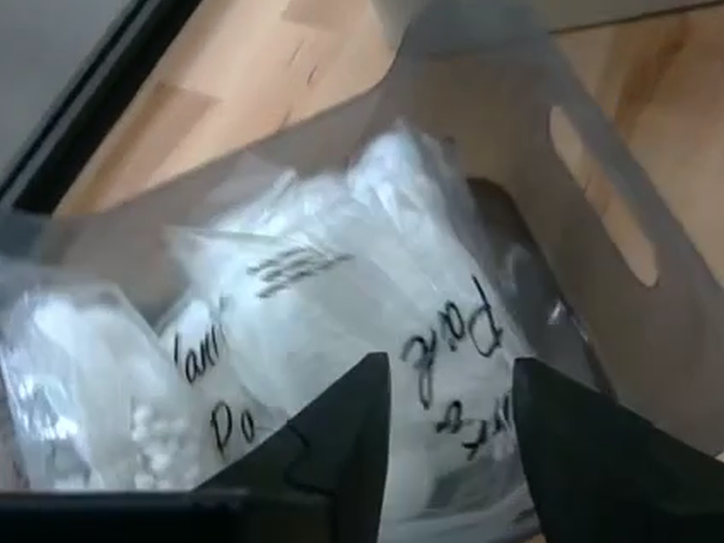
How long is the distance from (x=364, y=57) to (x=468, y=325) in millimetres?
162

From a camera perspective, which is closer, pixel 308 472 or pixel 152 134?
pixel 308 472

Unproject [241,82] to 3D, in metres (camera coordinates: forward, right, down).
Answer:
(0.279, -0.059, -0.093)

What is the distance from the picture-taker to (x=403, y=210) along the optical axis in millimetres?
175

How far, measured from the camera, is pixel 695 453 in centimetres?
6.4

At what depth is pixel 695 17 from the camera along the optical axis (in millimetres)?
227

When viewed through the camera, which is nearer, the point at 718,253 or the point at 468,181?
the point at 718,253

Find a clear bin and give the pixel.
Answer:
(653, 294)

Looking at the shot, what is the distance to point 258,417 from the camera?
0.149m

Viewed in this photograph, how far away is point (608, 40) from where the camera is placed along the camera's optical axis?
0.766 feet

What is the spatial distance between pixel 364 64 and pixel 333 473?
9.23 inches

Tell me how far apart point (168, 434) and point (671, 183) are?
0.191 meters

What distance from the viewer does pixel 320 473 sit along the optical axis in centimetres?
6.3

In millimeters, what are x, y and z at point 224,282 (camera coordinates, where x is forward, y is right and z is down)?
(163, -39, 3)

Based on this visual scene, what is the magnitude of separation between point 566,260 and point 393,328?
3.22 inches

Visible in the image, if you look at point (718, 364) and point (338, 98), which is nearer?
point (718, 364)

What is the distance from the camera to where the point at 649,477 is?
2.31 inches

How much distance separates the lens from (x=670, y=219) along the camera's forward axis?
194 millimetres
